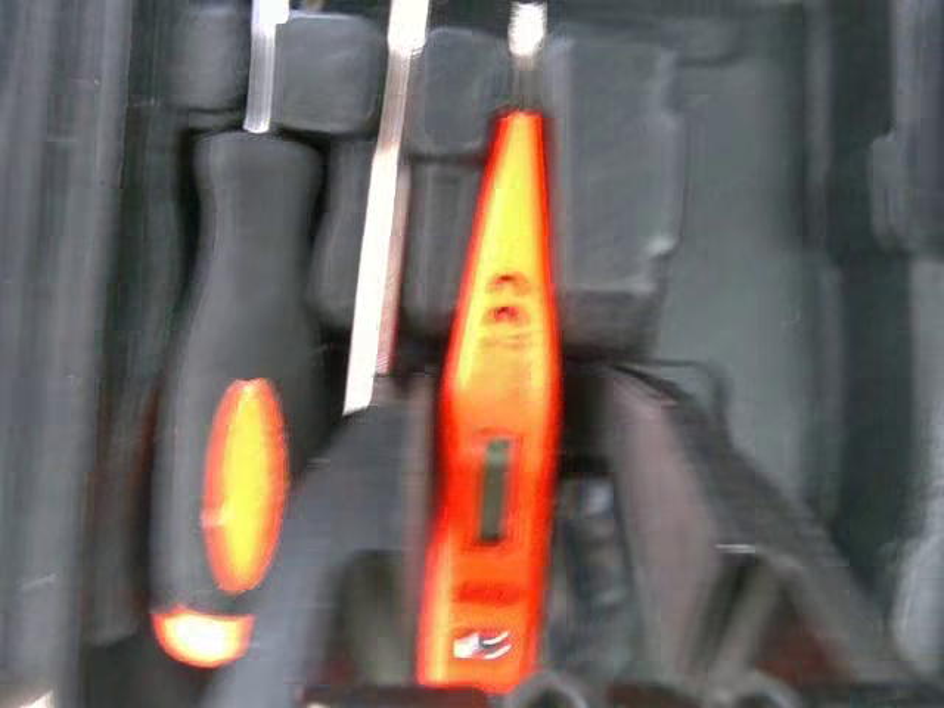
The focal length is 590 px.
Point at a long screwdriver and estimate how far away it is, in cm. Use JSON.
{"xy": [241, 413], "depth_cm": 8.6}
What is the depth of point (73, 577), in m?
0.087
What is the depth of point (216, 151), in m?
0.089
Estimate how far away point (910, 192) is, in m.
0.086
